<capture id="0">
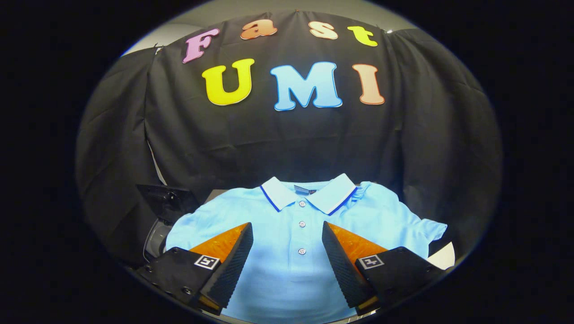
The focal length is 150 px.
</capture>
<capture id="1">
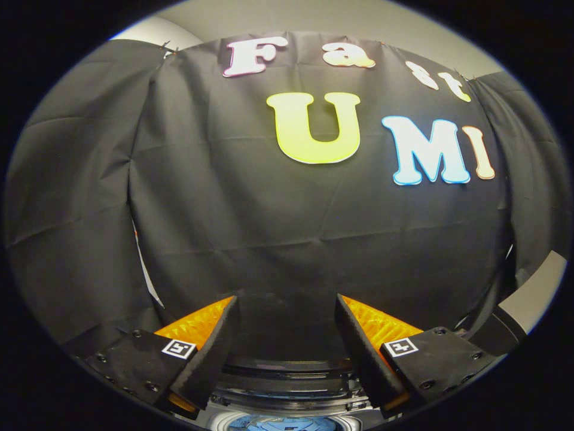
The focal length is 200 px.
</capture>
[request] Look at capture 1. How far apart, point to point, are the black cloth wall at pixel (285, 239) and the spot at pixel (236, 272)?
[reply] approx. 205 millimeters
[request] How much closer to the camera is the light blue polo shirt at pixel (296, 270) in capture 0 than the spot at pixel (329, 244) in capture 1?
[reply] 498 millimeters
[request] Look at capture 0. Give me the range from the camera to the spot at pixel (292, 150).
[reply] approx. 829 millimeters
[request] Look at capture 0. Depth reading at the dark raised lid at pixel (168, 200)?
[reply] approx. 331 millimeters
